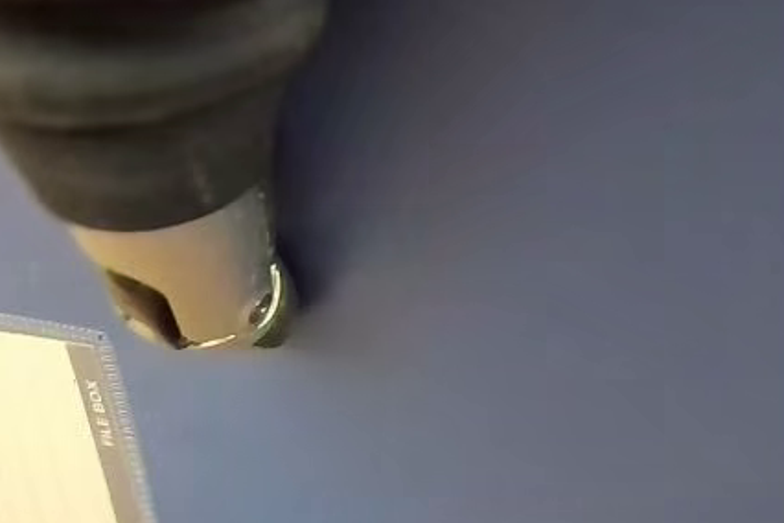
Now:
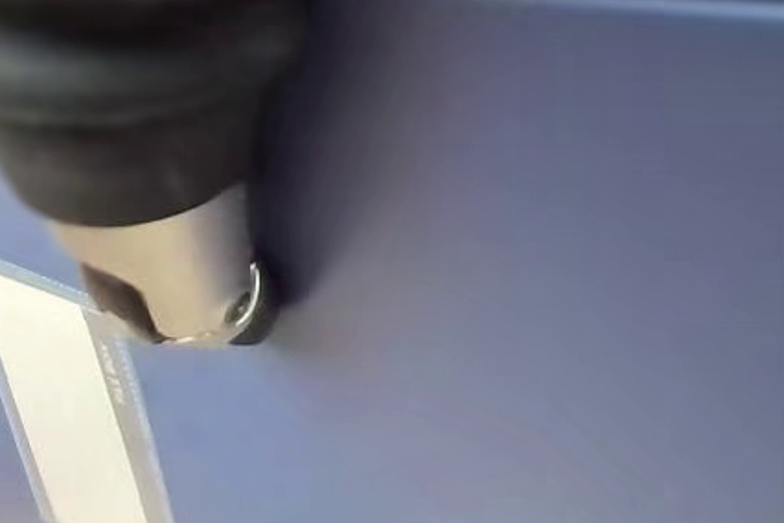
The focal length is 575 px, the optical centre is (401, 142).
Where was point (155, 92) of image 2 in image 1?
on the gripper
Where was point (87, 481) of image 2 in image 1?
out of view
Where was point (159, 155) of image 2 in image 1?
on the gripper
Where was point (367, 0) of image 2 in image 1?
moved
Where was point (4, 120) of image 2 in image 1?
on the gripper
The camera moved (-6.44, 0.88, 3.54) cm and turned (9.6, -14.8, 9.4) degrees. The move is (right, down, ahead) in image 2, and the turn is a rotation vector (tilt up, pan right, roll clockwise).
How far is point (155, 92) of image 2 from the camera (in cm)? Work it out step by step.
Match in image 1: it moves with the camera, so can't triangulate
Depth ≈ 6.8 cm
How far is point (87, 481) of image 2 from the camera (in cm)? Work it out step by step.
Match in image 1: out of view, so can't triangulate
Depth ≈ 15.6 cm
